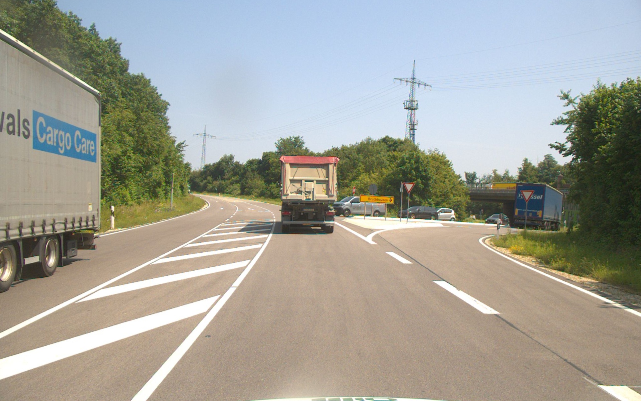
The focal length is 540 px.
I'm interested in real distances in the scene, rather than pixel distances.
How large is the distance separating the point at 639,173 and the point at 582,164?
7090 mm

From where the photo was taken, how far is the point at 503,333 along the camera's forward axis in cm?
624

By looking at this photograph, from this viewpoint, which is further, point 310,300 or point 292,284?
point 292,284

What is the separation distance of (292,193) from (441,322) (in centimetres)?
1709

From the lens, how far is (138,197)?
47959 mm

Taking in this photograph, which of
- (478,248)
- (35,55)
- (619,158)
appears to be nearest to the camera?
(35,55)

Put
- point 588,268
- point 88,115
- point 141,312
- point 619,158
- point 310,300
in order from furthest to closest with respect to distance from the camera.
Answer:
point 619,158 → point 588,268 → point 88,115 → point 310,300 → point 141,312

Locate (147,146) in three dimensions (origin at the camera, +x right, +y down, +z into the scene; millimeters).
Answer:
(-16539, -4447, 50002)

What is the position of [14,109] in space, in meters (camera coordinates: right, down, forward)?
(-5.04, -1.35, 8.72)

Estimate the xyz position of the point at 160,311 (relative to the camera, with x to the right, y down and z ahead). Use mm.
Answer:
(-2240, 1473, 7284)

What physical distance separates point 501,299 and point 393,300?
1785mm

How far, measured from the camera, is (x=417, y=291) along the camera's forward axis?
907 cm

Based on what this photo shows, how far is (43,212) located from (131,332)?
16.6ft

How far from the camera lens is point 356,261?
13.9 m

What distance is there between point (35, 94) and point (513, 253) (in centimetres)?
1515

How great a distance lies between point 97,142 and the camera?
513 inches

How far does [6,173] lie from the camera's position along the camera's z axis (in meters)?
8.47

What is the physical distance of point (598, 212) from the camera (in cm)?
2350

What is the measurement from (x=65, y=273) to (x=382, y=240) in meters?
12.7

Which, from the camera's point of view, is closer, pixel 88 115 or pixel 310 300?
pixel 310 300

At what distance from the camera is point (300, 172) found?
24017 millimetres

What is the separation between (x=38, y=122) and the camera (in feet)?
31.7
